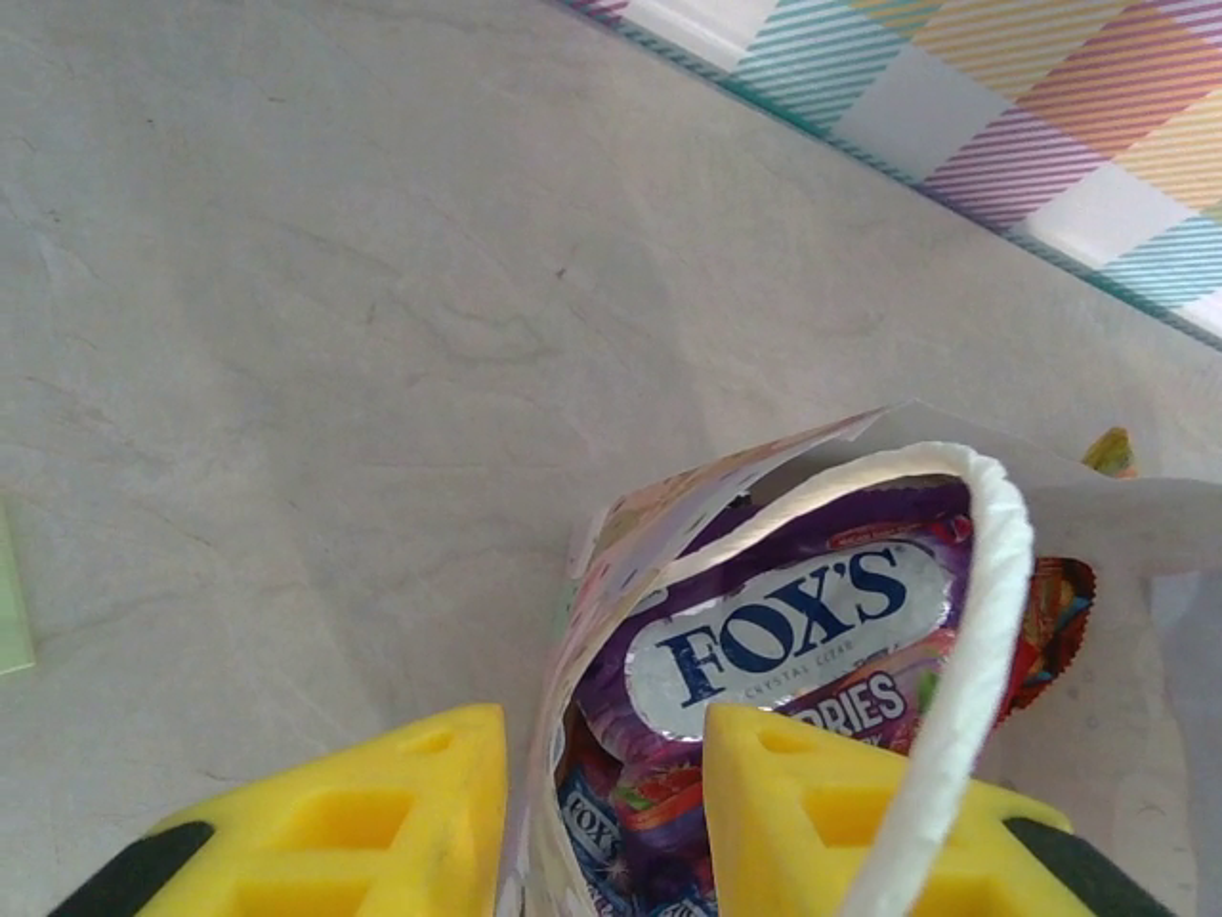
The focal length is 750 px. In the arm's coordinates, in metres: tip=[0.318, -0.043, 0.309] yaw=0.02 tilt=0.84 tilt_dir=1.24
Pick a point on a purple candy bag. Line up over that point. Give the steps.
Purple candy bag: pixel (783, 631)
Spot straight below the gripper: (380, 721)
Error right in the picture ≈ 0.085 m
Error up in the picture ≈ 0.024 m
Picture right, in the arm's axes = (cos(yaw), sin(yaw)) = (cos(0.02), sin(0.02)) = (1.000, 0.020)
Picture up, in the arm's axes = (-sin(yaw), cos(yaw)) = (-0.020, 1.000)
Move = error right × picture right + error up × picture up = 0.085 × (1.000, 0.020) + 0.024 × (-0.020, 1.000) = (0.085, 0.026) m
Goal = tip + move = (0.318, -0.043) + (0.085, 0.026) = (0.403, -0.017) m
Length of the move = √(0.085² + 0.026²) = 0.089 m
Already lined up (within 0.02 m)? 0.089 ≥ 0.02, so no
